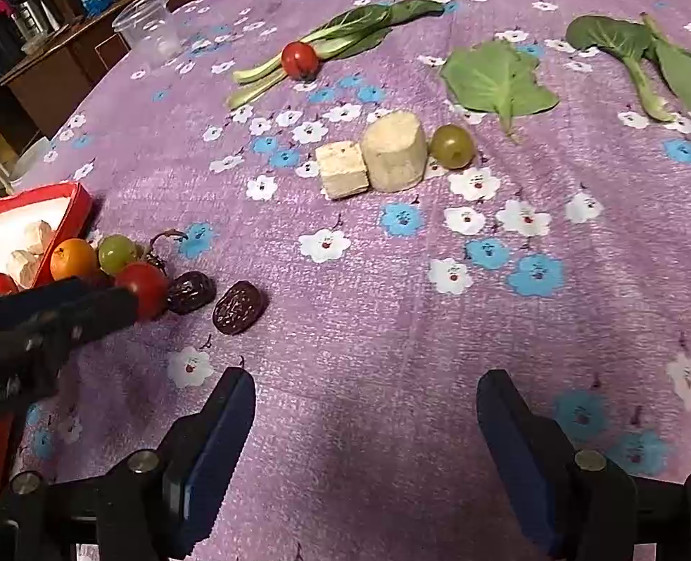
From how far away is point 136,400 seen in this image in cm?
19.9

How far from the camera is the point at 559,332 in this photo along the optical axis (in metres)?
0.17

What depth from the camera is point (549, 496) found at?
0.218 feet

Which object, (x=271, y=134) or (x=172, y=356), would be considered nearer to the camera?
(x=172, y=356)

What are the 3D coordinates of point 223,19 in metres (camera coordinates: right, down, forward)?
(-0.171, -0.354, 0.497)

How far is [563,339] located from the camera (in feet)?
0.53

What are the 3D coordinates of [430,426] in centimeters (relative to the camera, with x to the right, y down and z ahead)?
(3.3, 5.7, 16.0)

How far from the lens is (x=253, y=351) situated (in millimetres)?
199

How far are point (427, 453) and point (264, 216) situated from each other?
15.9 cm

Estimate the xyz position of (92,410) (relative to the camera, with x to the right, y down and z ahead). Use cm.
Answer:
(-14.0, 7.3, 20.2)

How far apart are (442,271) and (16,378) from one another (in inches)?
6.98

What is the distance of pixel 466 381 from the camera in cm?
16.5

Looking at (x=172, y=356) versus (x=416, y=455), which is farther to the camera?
(x=172, y=356)

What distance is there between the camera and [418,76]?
28.8cm

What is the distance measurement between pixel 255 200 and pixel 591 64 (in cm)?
26.6

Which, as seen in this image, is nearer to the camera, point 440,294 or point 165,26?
point 440,294

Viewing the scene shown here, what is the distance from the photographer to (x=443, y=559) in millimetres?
130

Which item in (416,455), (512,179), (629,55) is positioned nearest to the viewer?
(416,455)

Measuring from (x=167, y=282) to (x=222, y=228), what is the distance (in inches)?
1.95

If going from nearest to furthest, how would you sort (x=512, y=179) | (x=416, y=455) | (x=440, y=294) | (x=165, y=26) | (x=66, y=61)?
(x=416, y=455)
(x=440, y=294)
(x=512, y=179)
(x=165, y=26)
(x=66, y=61)

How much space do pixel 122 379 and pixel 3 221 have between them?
26.9 cm

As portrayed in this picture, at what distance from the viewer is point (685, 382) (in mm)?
134

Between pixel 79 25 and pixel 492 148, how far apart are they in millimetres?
1565
